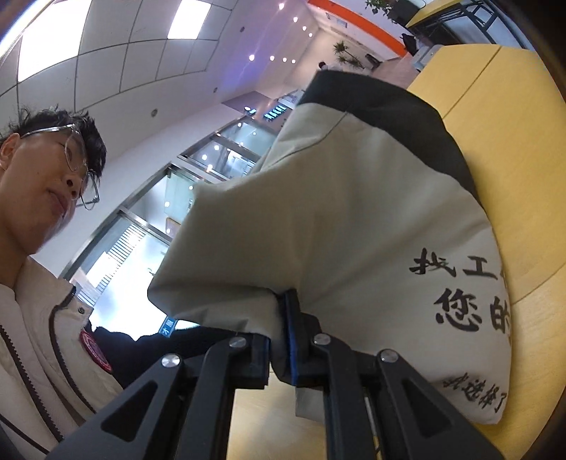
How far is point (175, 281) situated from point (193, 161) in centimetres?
312.2

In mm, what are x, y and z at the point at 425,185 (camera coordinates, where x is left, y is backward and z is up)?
(-114, -132, 44)

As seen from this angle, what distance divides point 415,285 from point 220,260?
0.395 ft

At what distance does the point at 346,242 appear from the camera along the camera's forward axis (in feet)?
0.424

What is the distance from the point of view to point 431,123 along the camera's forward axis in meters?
0.140

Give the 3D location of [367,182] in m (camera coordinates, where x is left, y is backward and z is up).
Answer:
(-0.064, -0.136, 0.042)

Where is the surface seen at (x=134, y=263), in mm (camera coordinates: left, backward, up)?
(1410, -1830, -198)

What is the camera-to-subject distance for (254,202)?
110 mm

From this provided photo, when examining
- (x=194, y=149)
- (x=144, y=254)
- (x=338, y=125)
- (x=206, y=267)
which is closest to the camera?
(x=206, y=267)

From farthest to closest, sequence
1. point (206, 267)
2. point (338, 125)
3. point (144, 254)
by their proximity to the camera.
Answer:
point (144, 254) → point (338, 125) → point (206, 267)

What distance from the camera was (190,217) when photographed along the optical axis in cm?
10.0

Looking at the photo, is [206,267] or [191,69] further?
[191,69]

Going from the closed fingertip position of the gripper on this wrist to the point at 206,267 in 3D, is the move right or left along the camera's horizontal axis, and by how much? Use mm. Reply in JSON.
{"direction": "left", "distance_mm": 37}

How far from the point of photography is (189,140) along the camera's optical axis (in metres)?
2.939

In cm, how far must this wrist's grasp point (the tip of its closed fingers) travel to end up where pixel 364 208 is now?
8.3

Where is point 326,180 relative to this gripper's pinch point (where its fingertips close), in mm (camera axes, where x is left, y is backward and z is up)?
(-31, -1, 76)

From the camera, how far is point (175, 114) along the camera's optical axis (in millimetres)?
2895

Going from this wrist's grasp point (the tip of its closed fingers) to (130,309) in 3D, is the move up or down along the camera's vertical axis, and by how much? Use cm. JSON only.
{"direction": "down", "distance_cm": 58.7}

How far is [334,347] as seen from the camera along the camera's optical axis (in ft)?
0.238

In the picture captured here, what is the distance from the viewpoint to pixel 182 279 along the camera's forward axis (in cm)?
10.5

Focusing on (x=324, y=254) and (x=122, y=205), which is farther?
(x=122, y=205)

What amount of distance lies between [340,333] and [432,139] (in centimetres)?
17.9

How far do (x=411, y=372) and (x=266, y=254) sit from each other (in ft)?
0.291

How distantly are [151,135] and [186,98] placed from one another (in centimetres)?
91.1

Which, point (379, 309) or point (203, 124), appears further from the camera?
point (203, 124)

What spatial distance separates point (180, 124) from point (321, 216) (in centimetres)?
396.9

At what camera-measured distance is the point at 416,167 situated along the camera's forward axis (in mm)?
137
